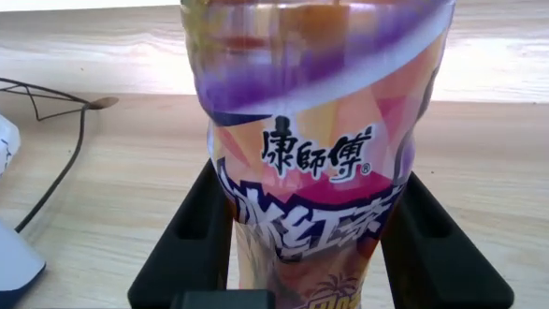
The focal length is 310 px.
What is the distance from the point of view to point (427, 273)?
6.8 cm

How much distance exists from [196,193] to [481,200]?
0.27 metres

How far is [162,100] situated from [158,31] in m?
0.10

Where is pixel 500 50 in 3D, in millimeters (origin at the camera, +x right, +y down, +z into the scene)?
(271, -125, 359)

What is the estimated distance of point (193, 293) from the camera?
0.202ft

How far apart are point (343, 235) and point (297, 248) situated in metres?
0.01

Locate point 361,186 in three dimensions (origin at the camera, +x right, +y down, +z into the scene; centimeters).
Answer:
(2.1, 0.8, 7.5)

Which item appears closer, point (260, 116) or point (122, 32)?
point (260, 116)

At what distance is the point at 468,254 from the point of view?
0.07 metres

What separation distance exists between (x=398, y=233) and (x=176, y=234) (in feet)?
0.20

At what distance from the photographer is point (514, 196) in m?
0.27

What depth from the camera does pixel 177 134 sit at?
0.41m

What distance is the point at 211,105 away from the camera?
0.231ft

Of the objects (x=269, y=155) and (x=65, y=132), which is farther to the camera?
(x=65, y=132)

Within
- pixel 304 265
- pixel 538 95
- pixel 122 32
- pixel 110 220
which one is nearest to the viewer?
pixel 304 265

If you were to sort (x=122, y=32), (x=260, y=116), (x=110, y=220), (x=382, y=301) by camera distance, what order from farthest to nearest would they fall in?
(x=122, y=32), (x=110, y=220), (x=382, y=301), (x=260, y=116)

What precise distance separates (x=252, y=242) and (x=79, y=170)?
349 millimetres

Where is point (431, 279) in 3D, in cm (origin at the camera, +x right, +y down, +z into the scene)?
(3.5, 2.8, 6.6)

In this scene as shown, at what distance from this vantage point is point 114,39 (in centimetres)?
48.0

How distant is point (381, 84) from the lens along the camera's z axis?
6.1 cm

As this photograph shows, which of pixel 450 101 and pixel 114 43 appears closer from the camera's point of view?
pixel 450 101

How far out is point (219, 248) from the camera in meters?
0.08

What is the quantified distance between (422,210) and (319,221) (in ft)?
0.10
